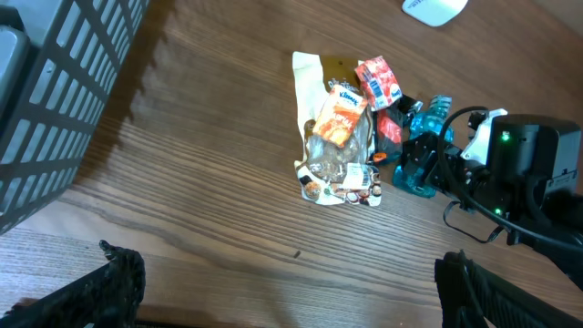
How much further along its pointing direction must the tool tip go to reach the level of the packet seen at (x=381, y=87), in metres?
0.366
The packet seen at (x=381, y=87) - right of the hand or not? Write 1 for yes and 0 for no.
1
